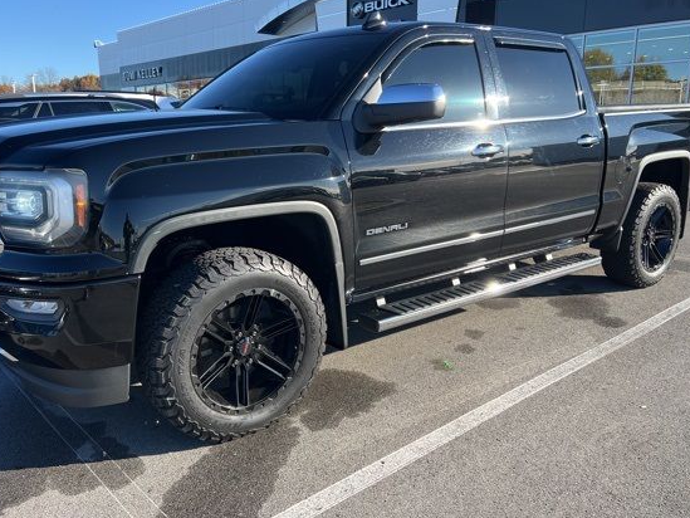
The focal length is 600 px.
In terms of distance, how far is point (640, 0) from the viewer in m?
19.2

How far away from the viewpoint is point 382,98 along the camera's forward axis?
10.0 feet

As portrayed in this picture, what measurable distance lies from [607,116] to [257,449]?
365 centimetres

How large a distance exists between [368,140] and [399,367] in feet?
4.86

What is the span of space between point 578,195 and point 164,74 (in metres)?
46.3

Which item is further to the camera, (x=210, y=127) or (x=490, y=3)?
(x=490, y=3)

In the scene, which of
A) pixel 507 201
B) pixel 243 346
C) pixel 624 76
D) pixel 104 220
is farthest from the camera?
pixel 624 76

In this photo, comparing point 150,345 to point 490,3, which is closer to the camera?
point 150,345

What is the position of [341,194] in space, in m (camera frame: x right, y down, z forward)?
(-0.02, -0.32, 3.00)

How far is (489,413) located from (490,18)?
76.1 feet

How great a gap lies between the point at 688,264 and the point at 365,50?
4705 millimetres

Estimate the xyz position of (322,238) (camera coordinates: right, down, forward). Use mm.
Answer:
(-116, -106, 3052)

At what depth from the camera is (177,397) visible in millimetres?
2641

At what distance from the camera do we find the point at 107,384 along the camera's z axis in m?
2.50

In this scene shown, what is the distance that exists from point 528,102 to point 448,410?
2193 mm

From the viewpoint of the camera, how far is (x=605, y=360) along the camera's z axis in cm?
392

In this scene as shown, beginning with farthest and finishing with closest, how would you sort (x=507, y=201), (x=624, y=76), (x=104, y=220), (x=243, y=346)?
1. (x=624, y=76)
2. (x=507, y=201)
3. (x=243, y=346)
4. (x=104, y=220)

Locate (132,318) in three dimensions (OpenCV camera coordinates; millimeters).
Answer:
(-887, 249, 2478)

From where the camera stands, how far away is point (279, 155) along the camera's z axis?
2.81m

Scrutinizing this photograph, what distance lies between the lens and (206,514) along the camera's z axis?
7.90ft

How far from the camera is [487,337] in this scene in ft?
14.1

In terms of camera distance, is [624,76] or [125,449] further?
[624,76]

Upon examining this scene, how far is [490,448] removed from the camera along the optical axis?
290cm
